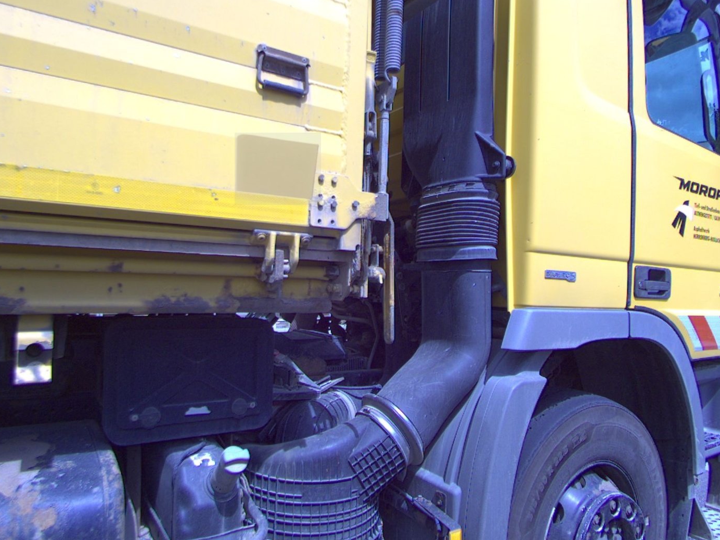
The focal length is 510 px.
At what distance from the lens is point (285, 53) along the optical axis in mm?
1181

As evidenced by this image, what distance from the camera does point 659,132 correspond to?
2.09 meters

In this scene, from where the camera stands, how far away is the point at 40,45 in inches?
46.1

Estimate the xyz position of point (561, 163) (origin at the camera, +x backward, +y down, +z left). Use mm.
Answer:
(-1656, -321, -632)

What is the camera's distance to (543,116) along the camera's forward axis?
5.66ft

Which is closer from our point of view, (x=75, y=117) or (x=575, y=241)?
(x=75, y=117)

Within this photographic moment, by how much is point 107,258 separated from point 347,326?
74.8 inches

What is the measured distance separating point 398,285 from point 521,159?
0.64 meters

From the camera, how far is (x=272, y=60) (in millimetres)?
1068

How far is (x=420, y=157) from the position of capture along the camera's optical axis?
181 cm

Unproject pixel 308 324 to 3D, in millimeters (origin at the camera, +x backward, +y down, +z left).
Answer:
(-3284, 336, 334)

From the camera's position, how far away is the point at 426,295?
5.69 ft

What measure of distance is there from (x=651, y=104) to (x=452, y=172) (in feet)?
2.77

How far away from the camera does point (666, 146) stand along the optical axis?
6.88ft

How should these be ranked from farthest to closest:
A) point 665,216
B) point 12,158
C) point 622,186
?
1. point 665,216
2. point 622,186
3. point 12,158

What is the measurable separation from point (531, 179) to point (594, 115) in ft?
1.13

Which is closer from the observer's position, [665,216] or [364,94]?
[364,94]

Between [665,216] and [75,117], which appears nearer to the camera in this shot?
[75,117]

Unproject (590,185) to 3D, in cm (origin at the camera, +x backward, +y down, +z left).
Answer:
(-164, -25, -72)

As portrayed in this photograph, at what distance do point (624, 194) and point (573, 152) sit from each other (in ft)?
1.29

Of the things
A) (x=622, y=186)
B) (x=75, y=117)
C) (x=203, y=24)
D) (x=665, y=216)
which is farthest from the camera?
(x=665, y=216)

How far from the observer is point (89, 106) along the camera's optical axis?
1238 millimetres

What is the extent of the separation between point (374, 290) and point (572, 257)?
0.86 metres
